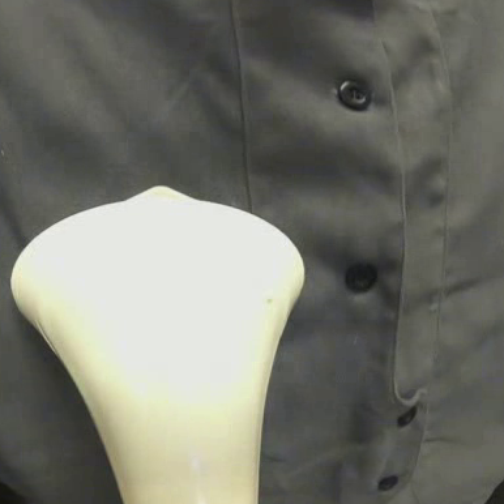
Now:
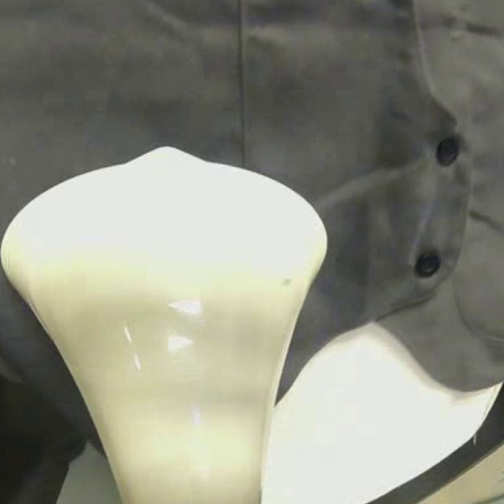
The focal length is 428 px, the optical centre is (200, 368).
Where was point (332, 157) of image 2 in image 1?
[315, 437]
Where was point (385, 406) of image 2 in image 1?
out of view
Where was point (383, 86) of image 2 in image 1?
[361, 383]
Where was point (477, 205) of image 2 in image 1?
[433, 432]
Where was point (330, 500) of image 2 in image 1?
out of view
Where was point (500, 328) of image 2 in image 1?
[454, 501]
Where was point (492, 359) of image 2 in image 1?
out of view
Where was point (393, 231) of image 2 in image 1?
[360, 471]
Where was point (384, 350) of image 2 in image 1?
out of view
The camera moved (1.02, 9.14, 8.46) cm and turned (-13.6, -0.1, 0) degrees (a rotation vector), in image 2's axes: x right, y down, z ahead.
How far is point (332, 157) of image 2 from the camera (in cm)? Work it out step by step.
In image 1: (315, 437)
Lens distortion: too large to triangulate
Estimated depth ~ 15.5 cm
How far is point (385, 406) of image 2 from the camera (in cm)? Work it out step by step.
In image 1: out of view, so can't triangulate
Estimated depth ~ 30.7 cm
